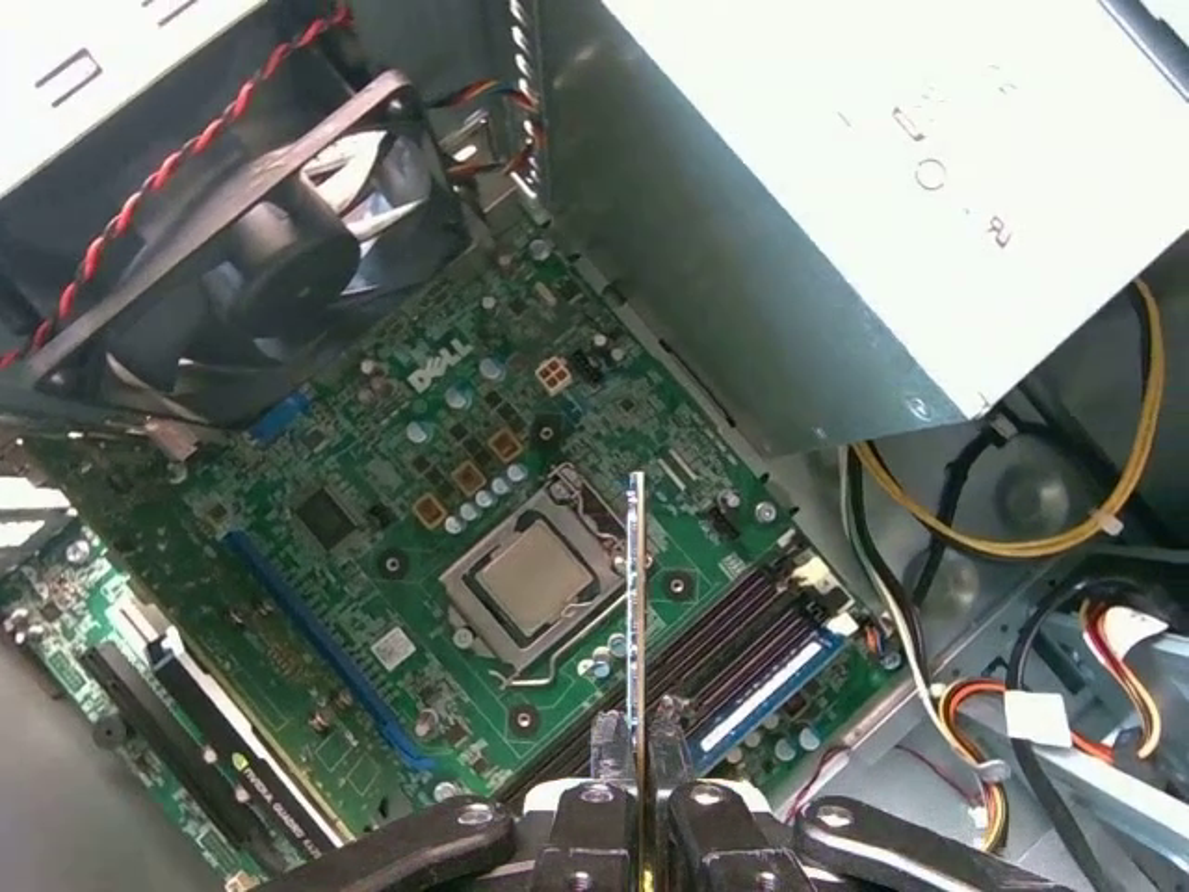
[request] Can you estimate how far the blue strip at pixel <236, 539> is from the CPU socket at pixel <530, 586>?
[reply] Roughly 107mm
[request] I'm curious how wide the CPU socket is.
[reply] Roughly 66mm
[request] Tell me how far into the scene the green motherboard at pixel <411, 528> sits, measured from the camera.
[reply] Roughly 275mm
